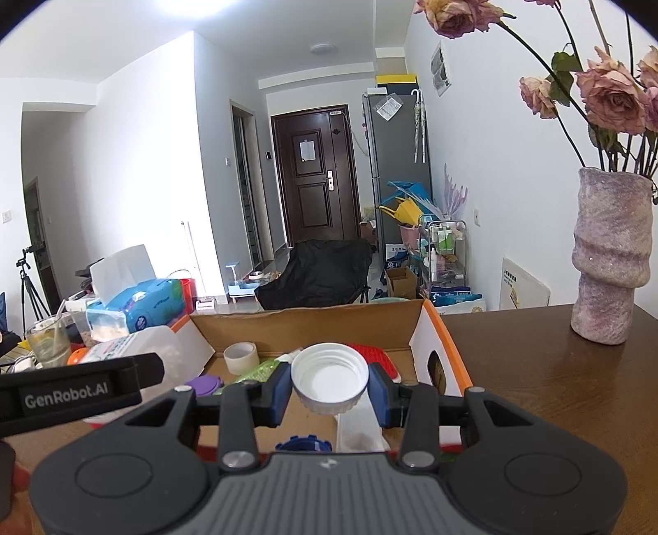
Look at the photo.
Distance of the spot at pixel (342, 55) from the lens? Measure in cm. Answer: 305.9 centimetres
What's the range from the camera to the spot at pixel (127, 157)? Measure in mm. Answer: 2309 millimetres
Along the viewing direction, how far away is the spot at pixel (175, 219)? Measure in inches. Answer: 98.9 inches
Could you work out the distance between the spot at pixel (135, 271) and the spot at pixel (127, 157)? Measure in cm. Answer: 290.5 centimetres
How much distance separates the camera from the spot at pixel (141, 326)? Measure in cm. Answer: 34.6 centimetres
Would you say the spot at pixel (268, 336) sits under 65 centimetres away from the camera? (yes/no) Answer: Yes
